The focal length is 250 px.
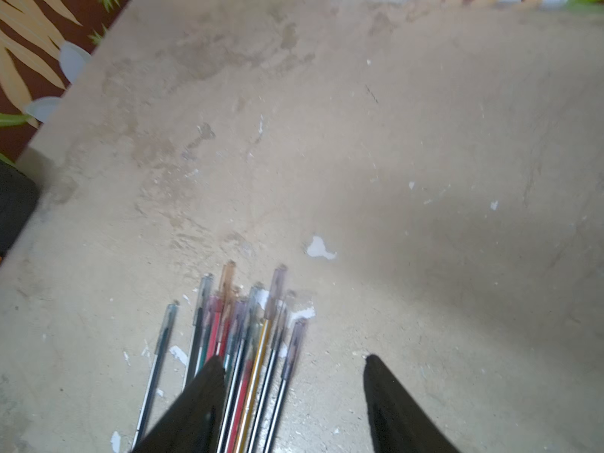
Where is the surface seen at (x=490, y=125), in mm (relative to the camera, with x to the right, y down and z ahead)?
(188, -94, 261)

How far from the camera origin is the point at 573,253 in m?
0.21

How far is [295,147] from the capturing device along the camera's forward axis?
306 mm

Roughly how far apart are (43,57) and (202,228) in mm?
507

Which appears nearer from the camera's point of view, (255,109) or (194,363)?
(194,363)

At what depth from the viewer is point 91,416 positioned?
0.26 metres

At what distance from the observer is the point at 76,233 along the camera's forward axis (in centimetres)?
34.7

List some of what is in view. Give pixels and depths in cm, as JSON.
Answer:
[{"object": "protective cover", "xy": [277, 290], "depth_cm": 25.5}]

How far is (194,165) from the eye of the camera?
33.3cm

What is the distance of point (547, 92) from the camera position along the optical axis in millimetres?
259

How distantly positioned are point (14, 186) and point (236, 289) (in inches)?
15.29

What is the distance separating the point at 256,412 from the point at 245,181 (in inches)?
8.76

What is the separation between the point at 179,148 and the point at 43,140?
0.30 meters

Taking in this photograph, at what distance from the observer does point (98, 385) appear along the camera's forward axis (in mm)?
271

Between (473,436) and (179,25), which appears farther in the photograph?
(179,25)

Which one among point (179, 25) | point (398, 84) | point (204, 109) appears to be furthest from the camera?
point (179, 25)

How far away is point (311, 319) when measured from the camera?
243 millimetres

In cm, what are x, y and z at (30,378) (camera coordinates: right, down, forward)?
(-32.8, 17.1, 29.4)
